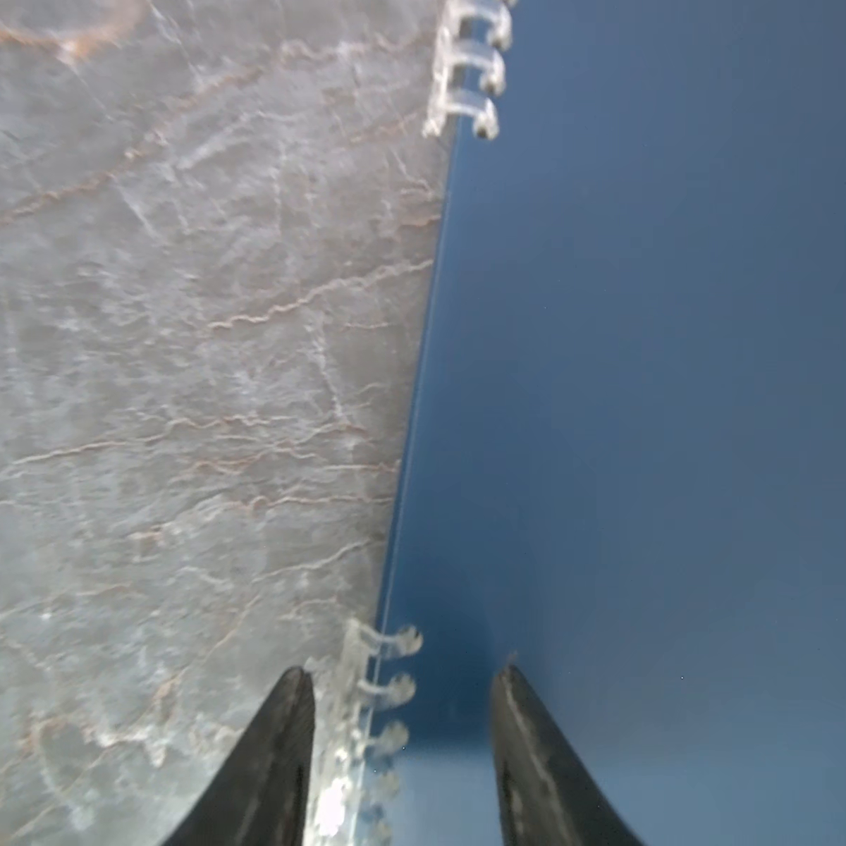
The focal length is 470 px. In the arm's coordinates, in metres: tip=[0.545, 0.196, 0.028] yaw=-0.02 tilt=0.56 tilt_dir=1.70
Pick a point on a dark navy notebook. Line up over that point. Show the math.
Dark navy notebook: pixel (747, 491)
Spot straight below the gripper: (408, 675)
Error right in the picture ≈ 0.072 m
Error up in the picture ≈ 0.037 m
Picture right, in the arm's axes = (cos(yaw), sin(yaw)) = (cos(-0.02), sin(-0.02)) = (1.000, -0.020)
Picture up, in the arm's axes = (-sin(yaw), cos(yaw)) = (0.020, 1.000)
Move = error right × picture right + error up × picture up = 0.072 × (1.000, -0.020) + 0.037 × (0.020, 1.000) = (0.073, 0.036) m
New position = tip + move = (0.545, 0.196) + (0.073, 0.036) = (0.618, 0.232) m
Length of the move = √(0.073² + 0.036²) = 0.081 m
Already lined up (within 0.02 m)? 0.081 ≥ 0.02, so no
